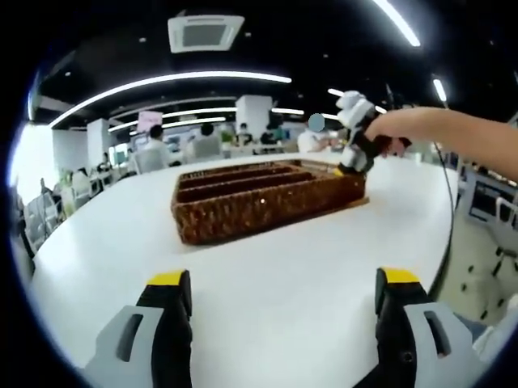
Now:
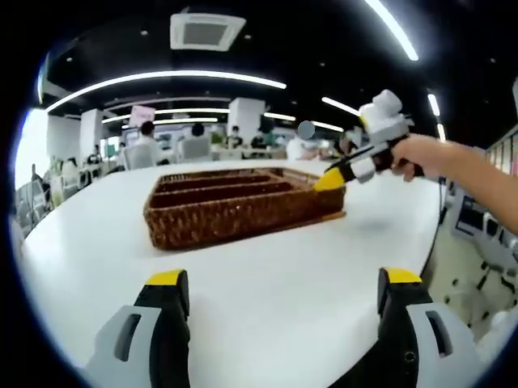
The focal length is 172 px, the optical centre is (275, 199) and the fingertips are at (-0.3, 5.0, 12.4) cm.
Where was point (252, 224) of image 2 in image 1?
[282, 213]
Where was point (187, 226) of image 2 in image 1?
[218, 219]
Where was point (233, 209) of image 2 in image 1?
[264, 199]
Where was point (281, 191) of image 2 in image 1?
[307, 179]
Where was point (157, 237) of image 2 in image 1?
[186, 232]
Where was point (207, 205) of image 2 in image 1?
[239, 196]
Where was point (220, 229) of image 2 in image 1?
[251, 220]
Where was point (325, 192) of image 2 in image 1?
[349, 179]
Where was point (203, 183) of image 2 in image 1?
[227, 178]
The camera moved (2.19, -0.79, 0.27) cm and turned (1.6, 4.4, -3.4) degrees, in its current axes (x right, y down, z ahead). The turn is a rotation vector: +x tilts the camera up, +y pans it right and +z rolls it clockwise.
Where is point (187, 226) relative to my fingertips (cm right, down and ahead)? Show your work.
Match in image 1: (218, 219)
Lens distortion: too large to triangulate
Estimated depth ≈ 17.7 cm
Right of the camera ≈ -10.1 cm
Down from the camera ≈ 3.2 cm
Offset = (right, down, depth) - fingertips = (-10.1, 3.2, 17.7) - (-0.3, 5.0, 12.4) = (-9.8, -1.8, 5.3) cm
Between the fingers? no
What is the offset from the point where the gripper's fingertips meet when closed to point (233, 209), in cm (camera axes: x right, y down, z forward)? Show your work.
Match in image 1: (264, 199)
Lens distortion: small
Corrected for the turn = (264, 199) rotated by (-1.6, -4.4, 3.4) degrees = (251, 203)
Parallax in x = 251 - 233 = 18 px
Pixels from centre = 251 - 275 = -24 px
Depth = (focal length · move right - pixels from centre · move ahead) / parallax = (172 · 2.19 - (-24) · 0.27) / 18 = (376.68 - (-6.48)) / 18 = 383.16 / 18 = 21.3 cm
Right of the camera ≈ -5.3 cm
Down from the camera ≈ 1.4 cm
Offset = (right, down, depth) - fingertips = (-5.3, 1.4, 21.3) - (-0.3, 5.0, 12.4) = (-5.0, -3.6, 8.9) cm
Between the fingers? no
